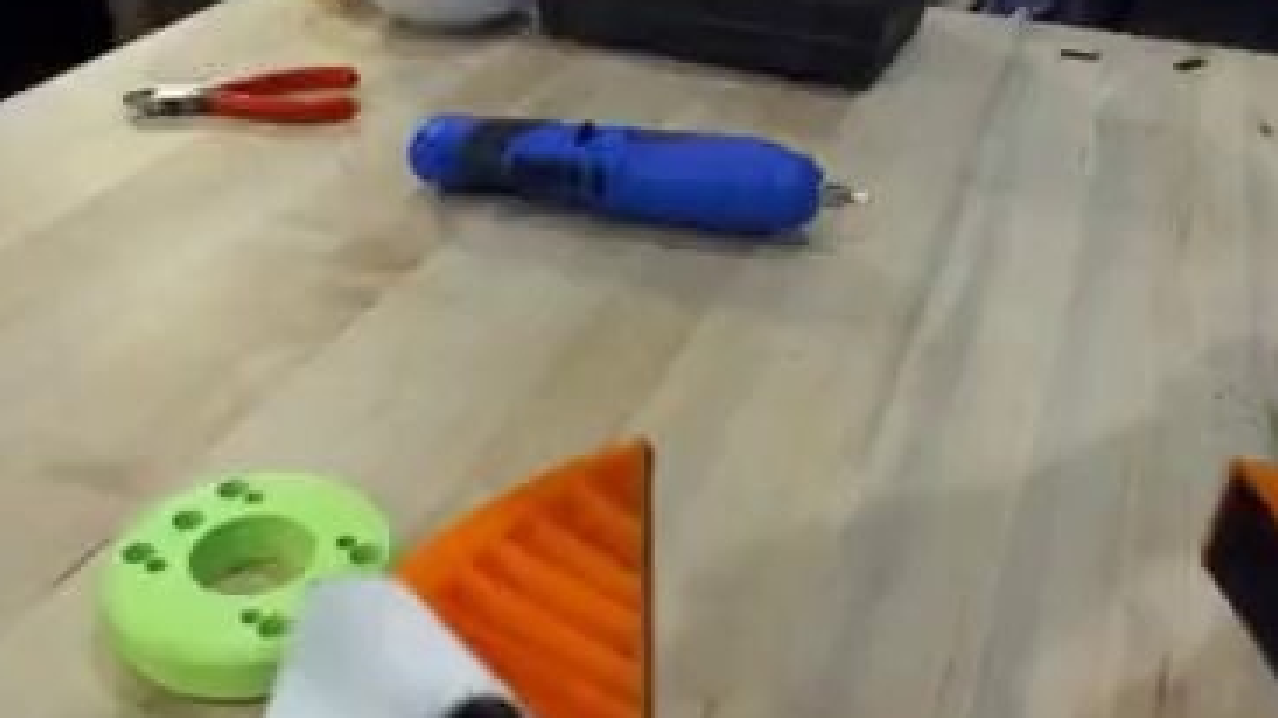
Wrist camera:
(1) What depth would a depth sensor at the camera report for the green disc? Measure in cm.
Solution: 40.9 cm
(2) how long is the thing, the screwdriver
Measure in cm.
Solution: 23.1 cm
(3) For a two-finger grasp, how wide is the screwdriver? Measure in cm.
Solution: 4.2 cm
